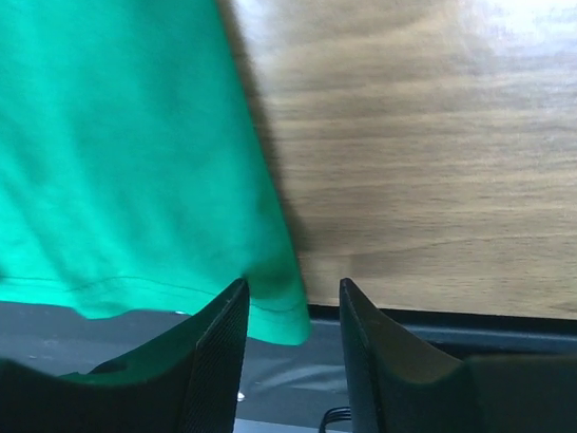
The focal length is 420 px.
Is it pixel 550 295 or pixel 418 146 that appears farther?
pixel 550 295

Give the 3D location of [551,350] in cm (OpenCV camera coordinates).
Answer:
(10.7, 5.4, 16.1)

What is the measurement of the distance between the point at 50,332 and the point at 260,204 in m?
0.188

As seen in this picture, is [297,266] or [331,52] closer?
[331,52]

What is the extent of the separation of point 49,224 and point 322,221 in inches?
3.98

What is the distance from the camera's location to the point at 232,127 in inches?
4.37

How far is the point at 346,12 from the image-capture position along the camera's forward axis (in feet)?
0.302

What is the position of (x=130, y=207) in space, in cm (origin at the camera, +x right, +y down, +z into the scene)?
(-5.2, -0.3, 14.0)

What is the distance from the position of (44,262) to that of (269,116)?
0.422ft

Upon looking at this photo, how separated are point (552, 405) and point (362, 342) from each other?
0.194 ft

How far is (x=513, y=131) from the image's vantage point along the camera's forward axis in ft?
0.335

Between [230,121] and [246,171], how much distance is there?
15 mm

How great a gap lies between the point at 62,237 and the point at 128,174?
5.0cm

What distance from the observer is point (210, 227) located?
0.452 feet

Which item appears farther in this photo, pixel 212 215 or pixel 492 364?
pixel 212 215

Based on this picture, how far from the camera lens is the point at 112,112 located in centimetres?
11.6

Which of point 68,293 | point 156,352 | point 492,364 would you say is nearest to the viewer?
point 492,364

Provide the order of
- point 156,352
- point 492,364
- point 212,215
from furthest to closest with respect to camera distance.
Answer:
point 212,215
point 156,352
point 492,364

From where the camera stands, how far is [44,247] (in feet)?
0.532

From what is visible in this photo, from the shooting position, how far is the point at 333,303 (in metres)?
0.169

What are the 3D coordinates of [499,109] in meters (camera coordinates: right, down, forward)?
(0.051, -0.026, 0.099)

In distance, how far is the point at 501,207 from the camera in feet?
0.389

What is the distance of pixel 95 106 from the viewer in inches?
4.55
